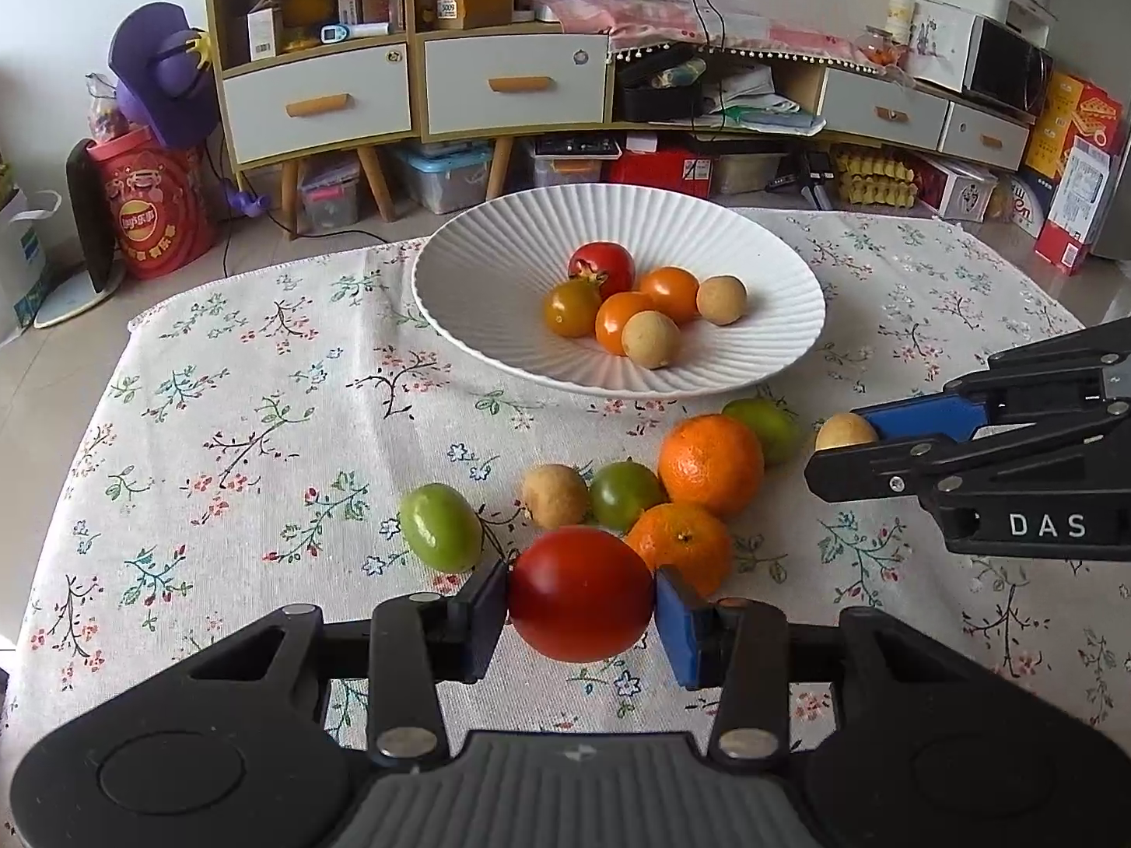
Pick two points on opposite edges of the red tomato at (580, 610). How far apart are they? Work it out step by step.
True size ≈ 3.6 cm
Opposite edges: (580, 526), (580, 662)
Size in pixels = 662 − 526 = 136 px
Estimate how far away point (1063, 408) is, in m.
0.139
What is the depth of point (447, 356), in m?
0.287
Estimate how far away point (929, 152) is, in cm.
126.3
